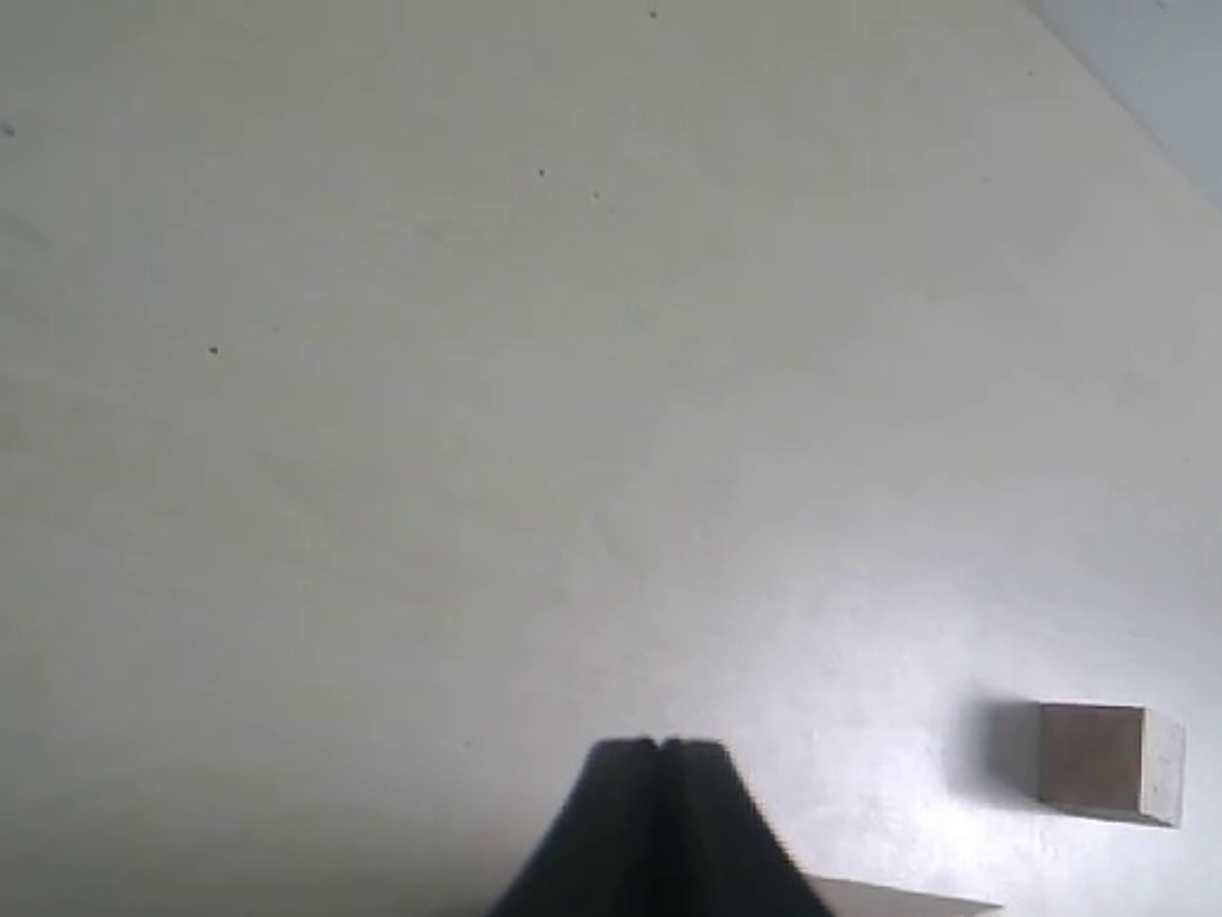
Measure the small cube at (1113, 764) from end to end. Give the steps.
Physical size ≈ 5.5 cm
Endpoints: (1040, 761), (1182, 767)
Size in pixels = sqrt((1182 - 1040)^2 + (767 - 761)^2) = 142 px
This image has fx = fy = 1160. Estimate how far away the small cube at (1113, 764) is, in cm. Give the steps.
Distance = focal length * physical size / size in pixels = 1160 * 5.5 / 142 = 44.9 cm
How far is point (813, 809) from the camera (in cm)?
34.8
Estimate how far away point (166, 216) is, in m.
0.218
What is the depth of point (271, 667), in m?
0.225
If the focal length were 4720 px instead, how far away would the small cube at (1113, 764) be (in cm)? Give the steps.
Distance = focal length * physical size / size in pixels = 4720 * 5.5 / 142 = 182.8 cm
